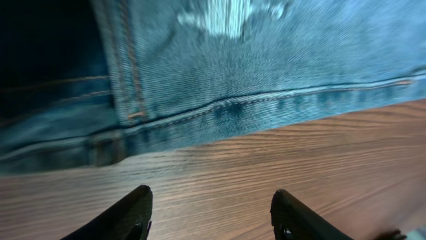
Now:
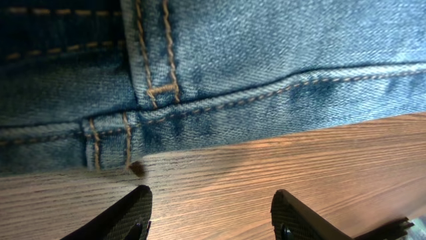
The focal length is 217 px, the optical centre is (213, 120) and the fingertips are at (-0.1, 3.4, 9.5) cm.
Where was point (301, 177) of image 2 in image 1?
[268, 184]
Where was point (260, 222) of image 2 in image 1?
[240, 230]
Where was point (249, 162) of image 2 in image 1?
[215, 170]
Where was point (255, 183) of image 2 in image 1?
[225, 189]
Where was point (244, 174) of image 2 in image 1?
[213, 181]
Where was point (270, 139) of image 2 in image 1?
[228, 150]
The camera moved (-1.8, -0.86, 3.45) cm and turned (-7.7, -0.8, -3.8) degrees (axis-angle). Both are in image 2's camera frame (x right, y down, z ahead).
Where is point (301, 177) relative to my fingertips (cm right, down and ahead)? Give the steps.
Match in image 1: (268, 184)
Lens distortion: small
Without the rotation = (268, 184) rotated by (7.7, 0.8, 3.8) degrees = (266, 157)
Parallax in x = 266 − 301 = -35 px
Pixels from centre = 266 − 213 = 53 px
Depth = (focal length × move right − pixels from centre × move ahead) ÷ parallax = (217 × (-1.8) − 53 × 3.45) ÷ (-35) = (-390.6 − 182.85) ÷ (-35) = -573.45 ÷ (-35) = 16.4 cm
Right of the camera = (x − centre x) × depth ÷ focal length = (301 − 213) × 16.4 ÷ 217 = 6.7 cm
Down from the camera = (y − centre y) × depth ÷ focal length = (177 − 120) × 16.4 ÷ 217 = 4.3 cm
Offset = (right, down, depth) − fingertips = (6.7, 4.3, 16.4) − (-0.1, 3.4, 9.5) = (6.8, 0.9, 6.9) cm
Between the fingers? no
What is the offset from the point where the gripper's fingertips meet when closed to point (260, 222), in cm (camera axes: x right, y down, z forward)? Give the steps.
Match in image 1: (240, 230)
Lens distortion: small
Without the rotation = (240, 230) rotated by (7.7, 0.8, 3.8) degrees = (235, 197)
Parallax in x = 235 − 260 = -25 px
Pixels from centre = 235 − 213 = 22 px
Depth = (focal length × move right − pixels from centre × move ahead) ÷ parallax = (217 × (-1.8) − 22 × 3.45) ÷ (-25) = (-390.6 − 75.9) ÷ (-25) = -466.5 ÷ (-25) = 18.7 cm
Right of the camera = (x − centre x) × depth ÷ focal length = (260 − 213) × 18.7 ÷ 217 = 4.1 cm
Down from the camera = (y − centre y) × depth ÷ focal length = (222 − 120) × 18.7 ÷ 217 = 8.8 cm
Offset = (right, down, depth) − fingertips = (4.1, 8.8, 18.7) − (-0.1, 3.4, 9.5) = (4.2, 5.4, 9.2) cm
Between the fingers? no
